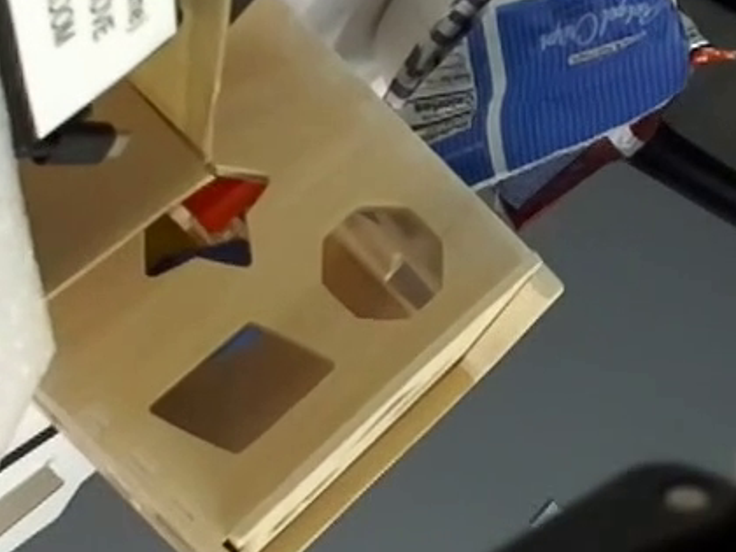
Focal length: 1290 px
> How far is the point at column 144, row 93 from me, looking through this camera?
15.1 in
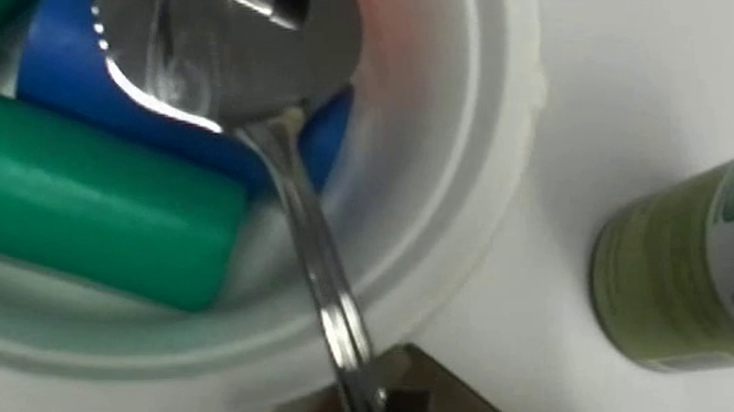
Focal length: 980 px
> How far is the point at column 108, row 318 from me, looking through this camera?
7.5 in
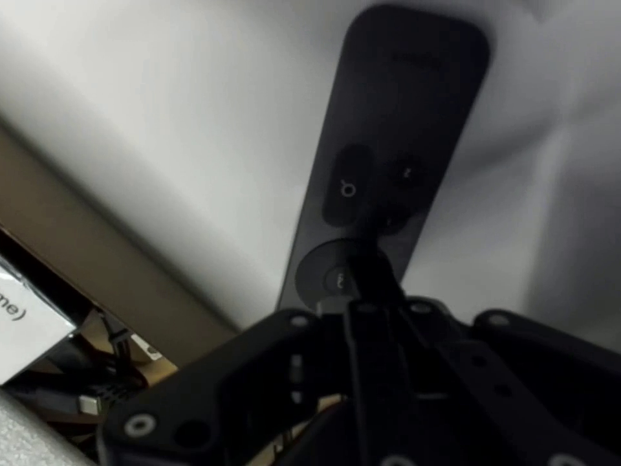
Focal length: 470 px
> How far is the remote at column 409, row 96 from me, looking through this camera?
6.3 in
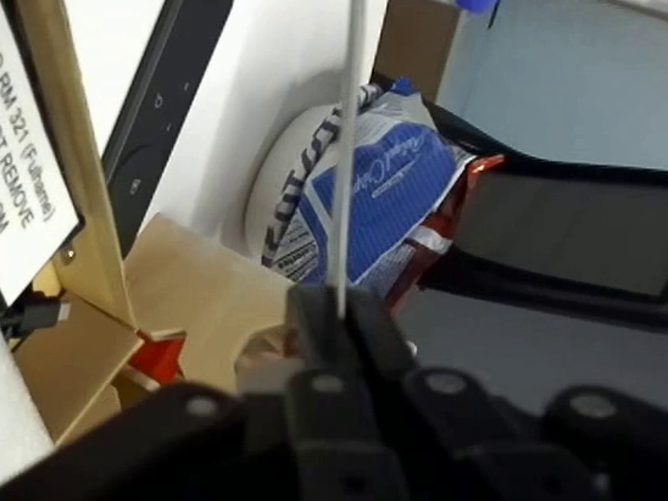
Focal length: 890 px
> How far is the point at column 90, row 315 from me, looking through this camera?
14.4 in
